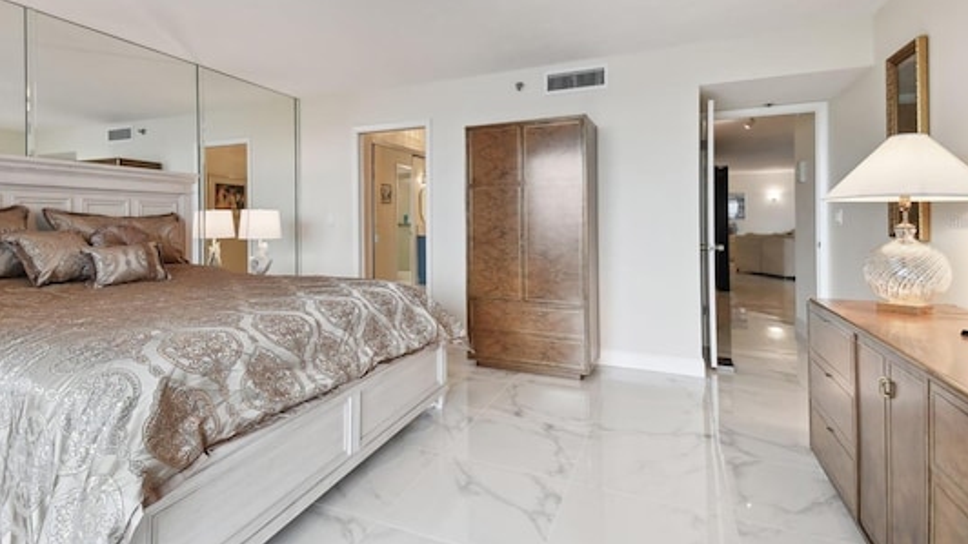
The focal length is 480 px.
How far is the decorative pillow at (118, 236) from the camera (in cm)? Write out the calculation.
Edges: (89, 241), (153, 238)
Physical size ~ 39.3 cm
Size in the image = sqrt((153 - 89)**2 + (241 - 238)**2) = 64 px
Distance from the camera = focal length * physical size / size in the image = 480 * 39.3 / 64 = 294.8 cm
